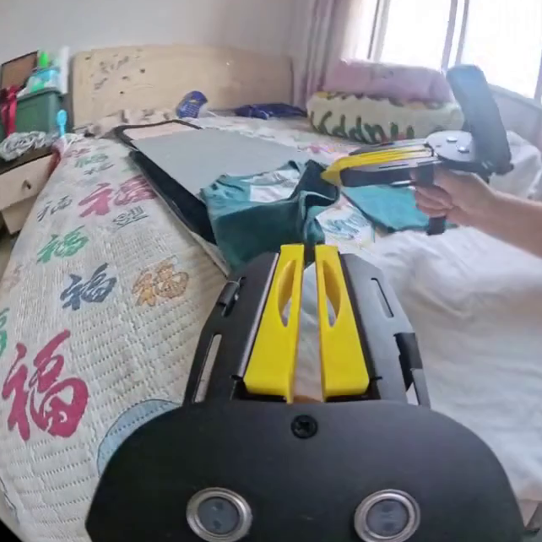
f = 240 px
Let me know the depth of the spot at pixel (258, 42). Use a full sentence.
The picture puts the spot at pixel (258, 42) at a depth of 1.8 m.

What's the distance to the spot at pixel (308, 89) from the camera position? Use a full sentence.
Looking through the camera, the spot at pixel (308, 89) is about 2.0 m away.

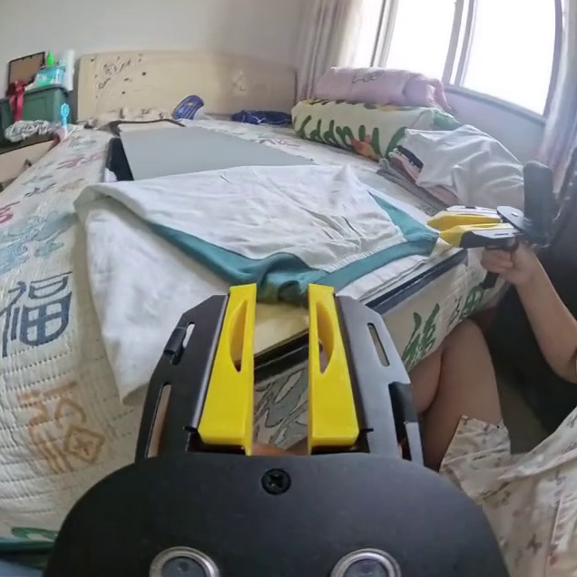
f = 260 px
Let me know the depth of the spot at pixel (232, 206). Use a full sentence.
The picture puts the spot at pixel (232, 206) at a depth of 0.4 m.

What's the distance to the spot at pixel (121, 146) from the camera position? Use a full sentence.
Looking through the camera, the spot at pixel (121, 146) is about 0.8 m away.

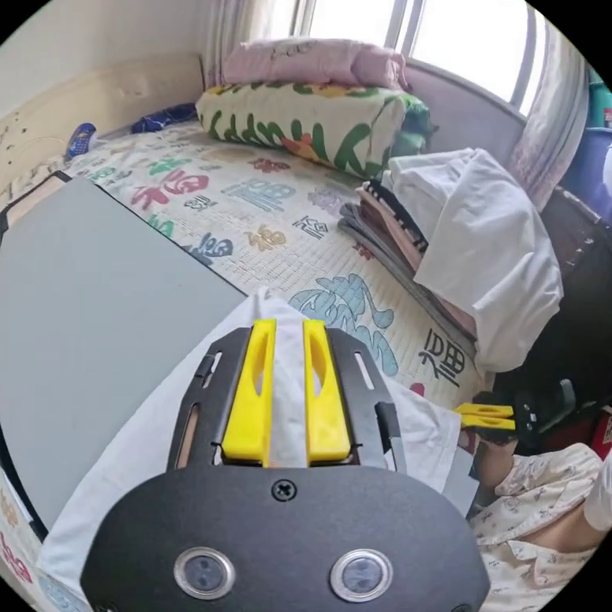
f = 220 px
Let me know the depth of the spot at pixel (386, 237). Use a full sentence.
The picture puts the spot at pixel (386, 237) at a depth of 0.5 m.

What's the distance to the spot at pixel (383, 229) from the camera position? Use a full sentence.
Looking through the camera, the spot at pixel (383, 229) is about 0.5 m away.

